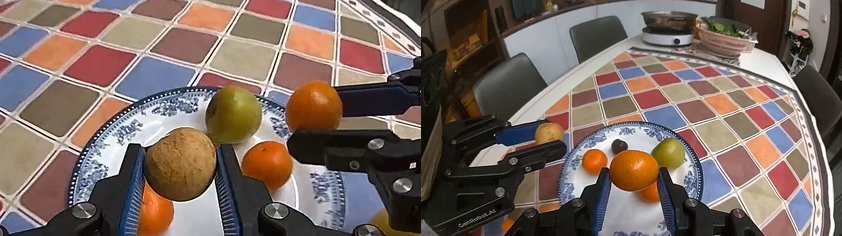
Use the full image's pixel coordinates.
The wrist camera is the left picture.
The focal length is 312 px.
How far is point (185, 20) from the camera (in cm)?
43.6
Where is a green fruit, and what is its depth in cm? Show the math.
Position in the image: (232, 113)
Endpoints: (231, 85), (235, 145)
Apparent size = √((235 − 231)² + (145 − 85)²) = 60 px
Physical size ≈ 4.9 cm
Depth = focal length × physical size ÷ apparent size = 312 × 4.9 ÷ 60 = 25.5 cm
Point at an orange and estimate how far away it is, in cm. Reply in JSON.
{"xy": [314, 106], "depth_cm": 14.2}
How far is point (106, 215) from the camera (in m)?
0.08
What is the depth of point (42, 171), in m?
0.25
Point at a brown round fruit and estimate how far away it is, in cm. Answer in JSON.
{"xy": [180, 171], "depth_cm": 10.3}
